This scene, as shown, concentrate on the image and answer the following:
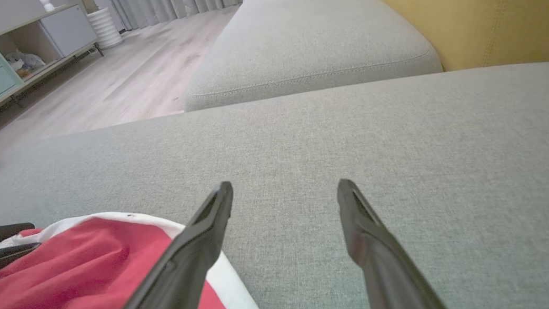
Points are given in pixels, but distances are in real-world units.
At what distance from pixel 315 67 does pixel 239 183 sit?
14.20 inches

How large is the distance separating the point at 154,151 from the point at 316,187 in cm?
21.5

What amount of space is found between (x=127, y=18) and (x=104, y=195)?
4.145m

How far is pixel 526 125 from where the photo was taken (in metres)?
0.230

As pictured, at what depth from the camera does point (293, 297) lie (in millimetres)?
159

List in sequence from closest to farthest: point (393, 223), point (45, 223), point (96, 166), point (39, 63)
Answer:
point (393, 223)
point (45, 223)
point (96, 166)
point (39, 63)

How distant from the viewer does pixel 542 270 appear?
13.9 cm

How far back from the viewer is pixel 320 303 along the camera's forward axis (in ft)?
0.501

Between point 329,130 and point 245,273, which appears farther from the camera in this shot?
point 329,130

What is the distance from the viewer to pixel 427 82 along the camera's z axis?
33.6cm

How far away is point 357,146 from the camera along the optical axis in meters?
0.250

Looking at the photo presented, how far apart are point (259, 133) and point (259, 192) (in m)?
0.096

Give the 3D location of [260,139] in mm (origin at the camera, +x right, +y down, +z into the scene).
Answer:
(-15, -16, 294)

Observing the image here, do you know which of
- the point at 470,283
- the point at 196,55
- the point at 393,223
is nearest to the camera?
the point at 470,283

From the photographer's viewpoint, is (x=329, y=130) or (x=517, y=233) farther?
(x=329, y=130)

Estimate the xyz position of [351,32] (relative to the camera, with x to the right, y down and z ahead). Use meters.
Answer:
(0.169, -0.269, 0.579)

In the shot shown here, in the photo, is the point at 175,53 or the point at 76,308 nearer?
the point at 76,308

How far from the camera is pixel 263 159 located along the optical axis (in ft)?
0.868

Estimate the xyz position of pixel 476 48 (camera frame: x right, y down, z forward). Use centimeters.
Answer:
(35.9, -18.9, 45.2)

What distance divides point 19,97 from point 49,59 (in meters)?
0.410

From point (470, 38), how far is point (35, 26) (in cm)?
294.8

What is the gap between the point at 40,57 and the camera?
7.427ft

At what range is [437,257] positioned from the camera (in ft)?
0.517
